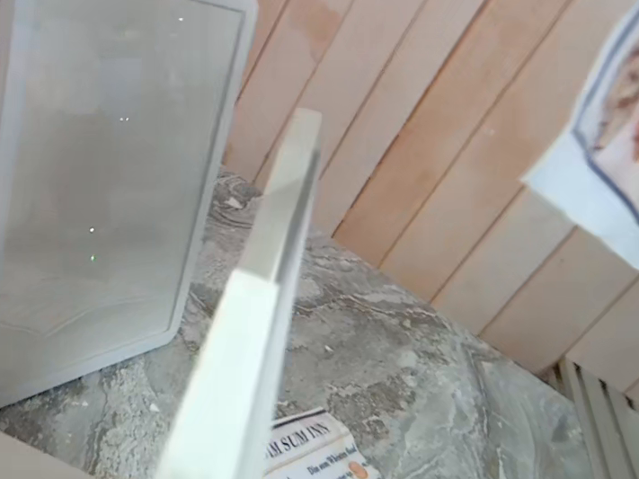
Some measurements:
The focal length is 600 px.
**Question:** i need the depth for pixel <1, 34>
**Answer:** Along the camera's viewing axis, pixel <1, 34> is 219 mm out.

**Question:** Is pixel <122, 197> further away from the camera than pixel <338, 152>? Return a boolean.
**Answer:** false

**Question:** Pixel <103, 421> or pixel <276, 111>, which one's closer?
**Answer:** Of pixel <276, 111> and pixel <103, 421>, the lower depth value goes to pixel <103, 421>.

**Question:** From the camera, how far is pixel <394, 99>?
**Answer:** The depth of pixel <394, 99> is 743 mm.

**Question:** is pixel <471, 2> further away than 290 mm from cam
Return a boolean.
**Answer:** true

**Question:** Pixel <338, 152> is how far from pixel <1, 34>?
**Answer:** The estimated distance from pixel <338, 152> to pixel <1, 34> is 570 mm.

